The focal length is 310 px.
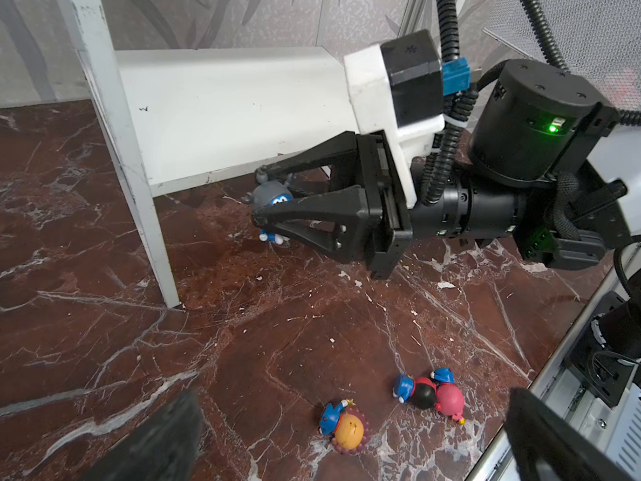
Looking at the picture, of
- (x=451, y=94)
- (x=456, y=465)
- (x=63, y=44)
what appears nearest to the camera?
(x=451, y=94)

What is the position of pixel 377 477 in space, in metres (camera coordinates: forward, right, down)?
(0.297, 0.055, 0.207)

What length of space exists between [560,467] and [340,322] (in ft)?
1.05

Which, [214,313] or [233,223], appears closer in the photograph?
[214,313]

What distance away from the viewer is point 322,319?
0.38 metres

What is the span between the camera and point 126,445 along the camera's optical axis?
77mm

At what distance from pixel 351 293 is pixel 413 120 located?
281mm

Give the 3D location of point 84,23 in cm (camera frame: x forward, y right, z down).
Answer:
(16.0, -11.2, -9.8)

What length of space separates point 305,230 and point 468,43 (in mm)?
786

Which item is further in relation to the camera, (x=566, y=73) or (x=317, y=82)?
(x=317, y=82)

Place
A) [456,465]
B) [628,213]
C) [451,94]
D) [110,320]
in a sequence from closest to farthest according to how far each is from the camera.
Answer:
1. [451,94]
2. [628,213]
3. [456,465]
4. [110,320]

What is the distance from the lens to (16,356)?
317mm

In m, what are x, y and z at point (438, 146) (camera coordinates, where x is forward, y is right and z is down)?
(0.184, 0.073, -0.054)

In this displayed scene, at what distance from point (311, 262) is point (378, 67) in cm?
30.5

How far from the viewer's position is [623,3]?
48.4 centimetres

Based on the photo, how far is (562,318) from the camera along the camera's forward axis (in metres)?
0.44

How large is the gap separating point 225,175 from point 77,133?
0.37 meters

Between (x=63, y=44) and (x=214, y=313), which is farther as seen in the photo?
(x=63, y=44)

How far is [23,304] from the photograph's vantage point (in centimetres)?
34.5

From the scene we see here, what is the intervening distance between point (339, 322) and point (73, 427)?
0.828 feet

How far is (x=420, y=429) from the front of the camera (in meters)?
0.33

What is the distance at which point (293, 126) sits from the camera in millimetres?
322

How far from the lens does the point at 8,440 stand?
0.28 meters
